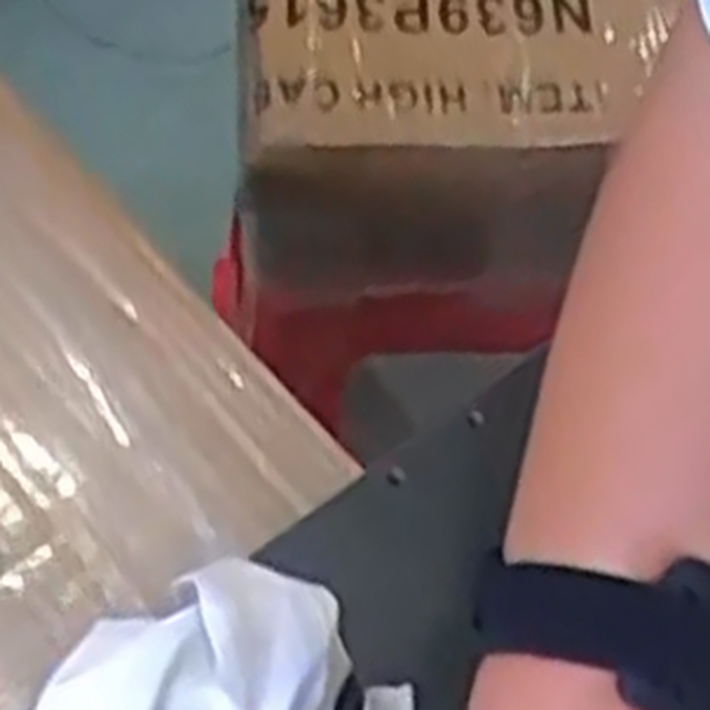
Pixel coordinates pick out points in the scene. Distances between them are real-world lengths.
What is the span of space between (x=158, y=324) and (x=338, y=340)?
1.655ft

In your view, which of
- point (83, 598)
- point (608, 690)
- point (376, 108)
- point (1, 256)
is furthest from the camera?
point (376, 108)

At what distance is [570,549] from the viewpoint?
0.360 meters

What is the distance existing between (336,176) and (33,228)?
341 millimetres

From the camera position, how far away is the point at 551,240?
3.092 feet

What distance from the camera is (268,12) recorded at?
35.11 inches

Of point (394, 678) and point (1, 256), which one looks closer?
point (394, 678)

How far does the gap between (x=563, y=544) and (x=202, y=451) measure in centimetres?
15.8

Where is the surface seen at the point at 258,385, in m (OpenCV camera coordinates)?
(-0.030, 0.010, 0.495)

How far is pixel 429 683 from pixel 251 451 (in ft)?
0.323

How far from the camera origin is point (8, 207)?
1.747 ft

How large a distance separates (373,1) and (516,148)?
12.9cm

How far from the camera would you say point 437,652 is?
428 millimetres

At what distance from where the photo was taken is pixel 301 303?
0.982 m

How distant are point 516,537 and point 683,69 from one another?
118 millimetres

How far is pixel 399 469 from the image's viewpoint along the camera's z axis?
1.519 ft

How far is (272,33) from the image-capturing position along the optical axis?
0.881m

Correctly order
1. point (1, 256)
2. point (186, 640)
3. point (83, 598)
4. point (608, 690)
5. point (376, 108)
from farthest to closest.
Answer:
point (376, 108) → point (1, 256) → point (83, 598) → point (186, 640) → point (608, 690)

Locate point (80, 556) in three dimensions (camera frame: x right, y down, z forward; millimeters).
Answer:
(-81, 60, 469)

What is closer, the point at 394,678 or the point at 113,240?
the point at 394,678

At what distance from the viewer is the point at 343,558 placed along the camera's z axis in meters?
0.446

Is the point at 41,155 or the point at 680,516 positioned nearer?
the point at 680,516

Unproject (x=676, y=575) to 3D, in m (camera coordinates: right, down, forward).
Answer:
(0.073, 0.050, 0.352)
